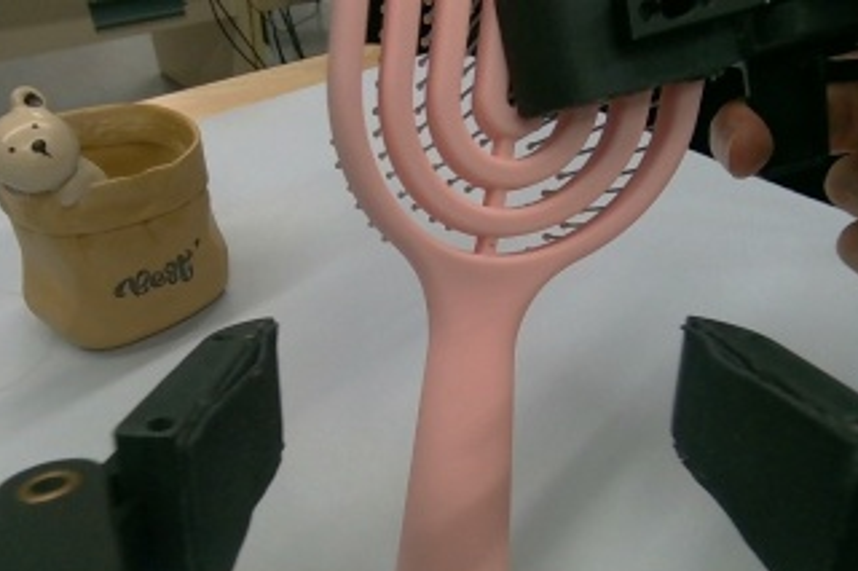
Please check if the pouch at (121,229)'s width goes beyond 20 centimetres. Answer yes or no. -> No.
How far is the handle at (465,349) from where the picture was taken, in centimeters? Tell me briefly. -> The camera is separated from the handle at (465,349) by 12.4 centimetres.
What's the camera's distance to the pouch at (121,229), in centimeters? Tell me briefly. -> The depth of the pouch at (121,229) is 21.8 centimetres.
